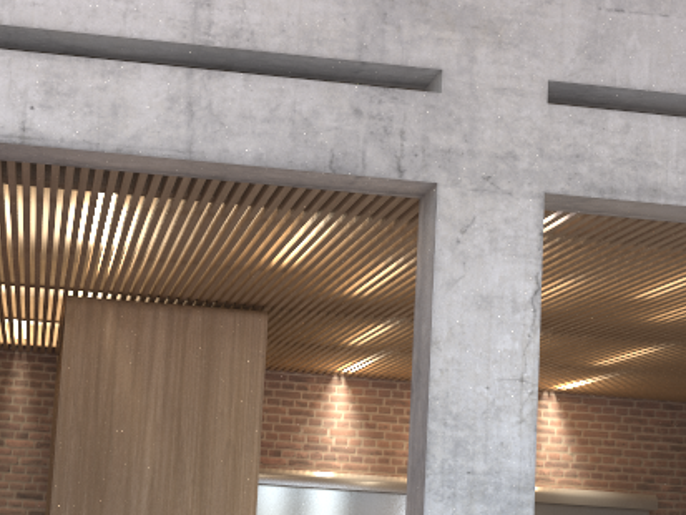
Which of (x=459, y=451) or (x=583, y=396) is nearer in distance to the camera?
(x=459, y=451)

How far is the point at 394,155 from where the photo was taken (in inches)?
276

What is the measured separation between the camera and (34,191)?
8.56 m

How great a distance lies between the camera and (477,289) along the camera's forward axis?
6.96 meters

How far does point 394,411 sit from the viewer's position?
48.8 feet

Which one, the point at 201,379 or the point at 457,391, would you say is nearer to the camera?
the point at 457,391

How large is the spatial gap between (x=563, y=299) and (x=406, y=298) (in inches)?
42.4

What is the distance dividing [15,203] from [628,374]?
7.39 metres

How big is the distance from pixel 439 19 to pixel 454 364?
1676 mm

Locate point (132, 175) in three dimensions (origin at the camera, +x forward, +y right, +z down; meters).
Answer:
(7.12, -1.04, -0.40)

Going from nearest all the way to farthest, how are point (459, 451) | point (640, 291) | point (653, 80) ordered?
point (459, 451) < point (653, 80) < point (640, 291)

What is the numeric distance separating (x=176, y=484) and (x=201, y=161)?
4137 mm

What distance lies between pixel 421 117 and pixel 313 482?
7459 millimetres

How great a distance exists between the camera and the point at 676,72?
7379mm

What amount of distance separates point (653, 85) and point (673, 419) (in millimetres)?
8754

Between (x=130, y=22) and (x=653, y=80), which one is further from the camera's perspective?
(x=653, y=80)

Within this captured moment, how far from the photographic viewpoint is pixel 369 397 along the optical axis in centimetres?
1485

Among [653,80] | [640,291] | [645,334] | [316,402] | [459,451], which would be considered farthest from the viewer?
[316,402]

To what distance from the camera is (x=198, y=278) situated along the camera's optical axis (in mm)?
9786

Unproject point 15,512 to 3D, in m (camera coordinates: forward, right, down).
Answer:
(13.89, -3.19, 2.49)

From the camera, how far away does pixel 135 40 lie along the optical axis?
22.6 feet

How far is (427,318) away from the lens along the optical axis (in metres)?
6.97

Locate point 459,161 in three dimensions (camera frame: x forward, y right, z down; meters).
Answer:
(7.06, 0.55, -0.45)
